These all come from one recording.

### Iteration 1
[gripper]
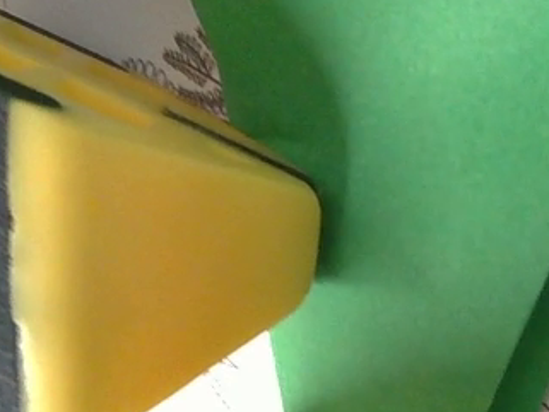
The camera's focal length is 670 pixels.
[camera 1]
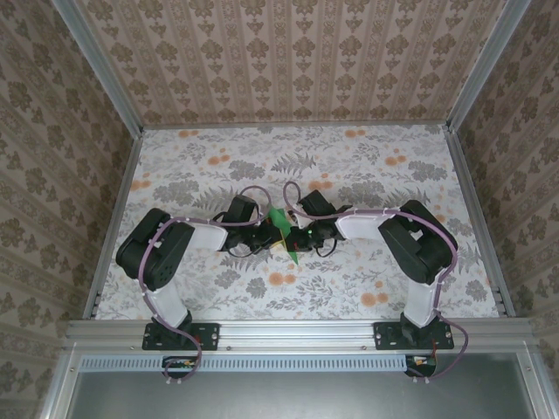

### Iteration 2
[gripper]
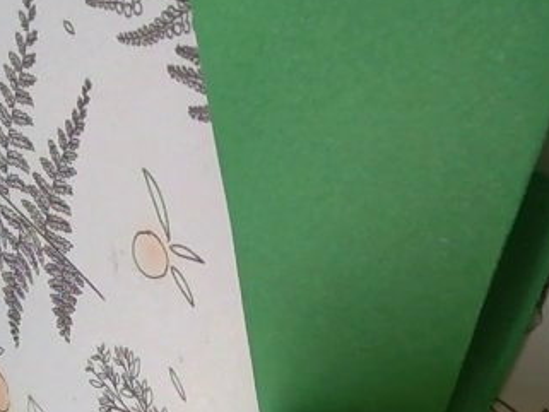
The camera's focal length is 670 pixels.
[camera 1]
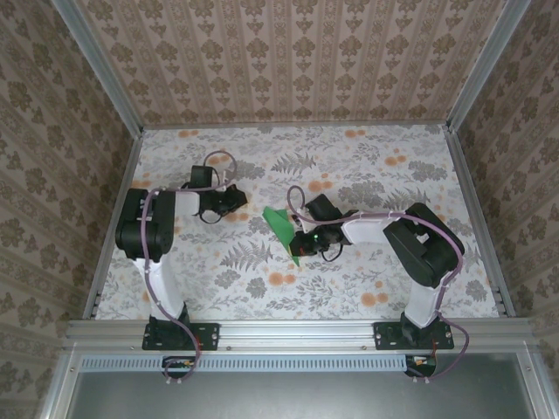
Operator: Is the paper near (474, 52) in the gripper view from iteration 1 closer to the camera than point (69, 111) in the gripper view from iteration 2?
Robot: yes
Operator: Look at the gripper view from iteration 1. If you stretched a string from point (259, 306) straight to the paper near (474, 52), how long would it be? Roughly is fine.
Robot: 0.04 m
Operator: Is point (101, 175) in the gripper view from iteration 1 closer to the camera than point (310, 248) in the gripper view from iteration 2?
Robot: yes
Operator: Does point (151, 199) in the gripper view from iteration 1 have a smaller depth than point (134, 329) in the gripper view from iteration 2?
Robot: yes
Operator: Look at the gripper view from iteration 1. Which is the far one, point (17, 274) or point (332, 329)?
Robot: point (332, 329)
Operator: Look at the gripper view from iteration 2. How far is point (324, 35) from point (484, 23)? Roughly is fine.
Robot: 0.02 m
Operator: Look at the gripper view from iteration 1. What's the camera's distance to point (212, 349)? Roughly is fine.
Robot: 0.07 m
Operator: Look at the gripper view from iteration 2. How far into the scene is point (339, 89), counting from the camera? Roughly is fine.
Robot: 0.07 m
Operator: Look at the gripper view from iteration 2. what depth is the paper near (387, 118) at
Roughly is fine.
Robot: 0.07 m
